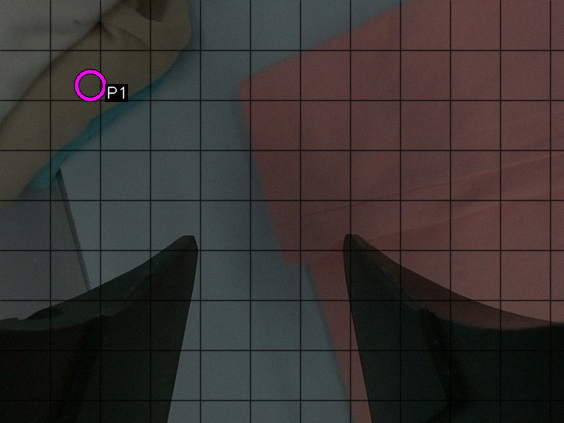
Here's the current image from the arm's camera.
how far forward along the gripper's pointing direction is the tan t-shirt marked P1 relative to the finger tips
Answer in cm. 8.8 cm
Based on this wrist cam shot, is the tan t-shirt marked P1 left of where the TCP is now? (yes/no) yes
